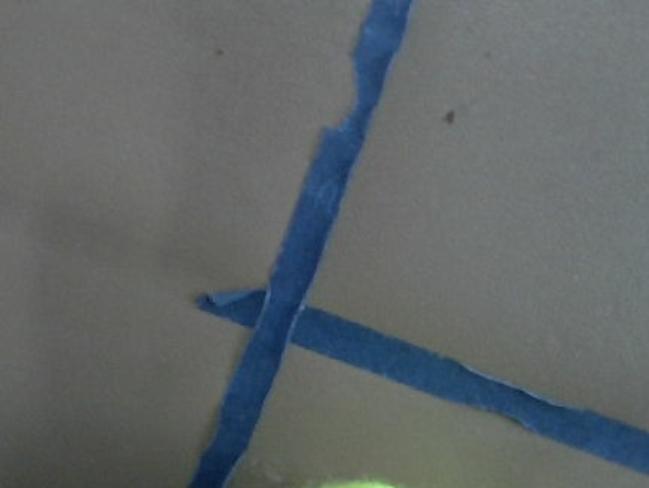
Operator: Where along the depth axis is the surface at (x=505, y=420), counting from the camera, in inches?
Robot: The camera is 6.8 inches from the surface at (x=505, y=420).
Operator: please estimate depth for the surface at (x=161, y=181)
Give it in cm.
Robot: Its depth is about 16.5 centimeters.
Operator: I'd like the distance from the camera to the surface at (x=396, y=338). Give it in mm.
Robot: Maybe 170 millimeters.
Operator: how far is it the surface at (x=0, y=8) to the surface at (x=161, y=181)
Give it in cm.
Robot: About 5.5 centimeters apart.
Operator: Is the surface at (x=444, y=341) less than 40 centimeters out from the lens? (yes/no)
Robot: yes
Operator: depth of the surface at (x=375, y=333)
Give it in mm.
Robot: Close to 169 millimeters.
